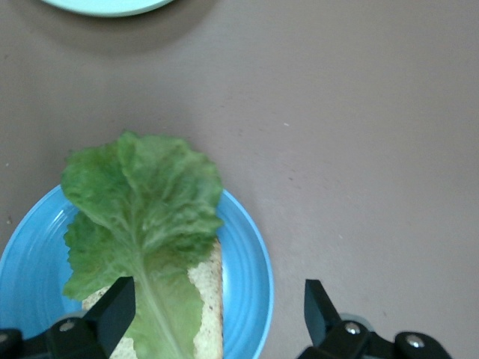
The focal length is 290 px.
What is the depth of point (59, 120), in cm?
23.6
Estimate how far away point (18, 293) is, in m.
0.20
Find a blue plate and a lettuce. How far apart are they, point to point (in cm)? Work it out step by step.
Blue plate: at (35, 271), depth ≈ 20.8 cm
Lettuce: at (145, 194), depth ≈ 19.4 cm
Gap across the image ≈ 10.2 cm
Depth gap = 20.8 − 19.4 = 1.4 cm
Total distance = √(gap across the image² + depth gap²) = √(10.2² + 1.4²) = 10.3 cm
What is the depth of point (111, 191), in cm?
19.7
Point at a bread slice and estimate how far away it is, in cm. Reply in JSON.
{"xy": [206, 278], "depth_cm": 21.9}
